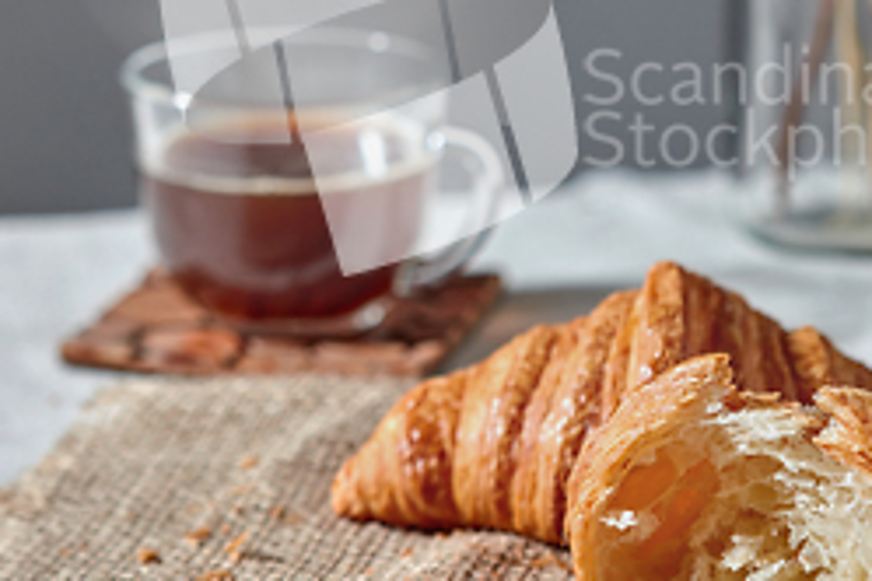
more distant: the croissant at pixel x=572, y=397 or the glass cup: The glass cup.
real length of the wooden coaster: 5 inches.
the cup handle breadth: 1 inch.
